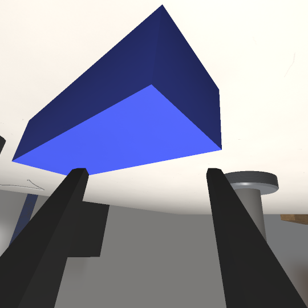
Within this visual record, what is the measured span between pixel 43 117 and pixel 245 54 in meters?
0.14

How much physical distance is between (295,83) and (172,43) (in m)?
0.08

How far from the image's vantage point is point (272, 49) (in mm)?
85

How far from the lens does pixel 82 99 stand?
0.319 ft

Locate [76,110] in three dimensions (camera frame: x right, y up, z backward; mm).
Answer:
(-41, 23, -97)

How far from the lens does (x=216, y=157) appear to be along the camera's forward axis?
218mm

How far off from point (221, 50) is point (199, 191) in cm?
37.6

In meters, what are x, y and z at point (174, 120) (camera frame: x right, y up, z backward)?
(0.009, 0.014, -0.075)

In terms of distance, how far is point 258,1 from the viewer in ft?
0.22

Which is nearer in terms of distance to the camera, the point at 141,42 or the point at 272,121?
the point at 141,42

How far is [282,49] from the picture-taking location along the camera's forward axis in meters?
0.08

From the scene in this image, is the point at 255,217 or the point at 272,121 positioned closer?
the point at 272,121

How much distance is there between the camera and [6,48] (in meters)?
0.10

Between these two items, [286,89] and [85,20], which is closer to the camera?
[85,20]

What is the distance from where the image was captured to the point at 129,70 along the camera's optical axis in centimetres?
7.2

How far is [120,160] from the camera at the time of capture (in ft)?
0.43

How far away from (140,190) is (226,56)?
16.65 inches
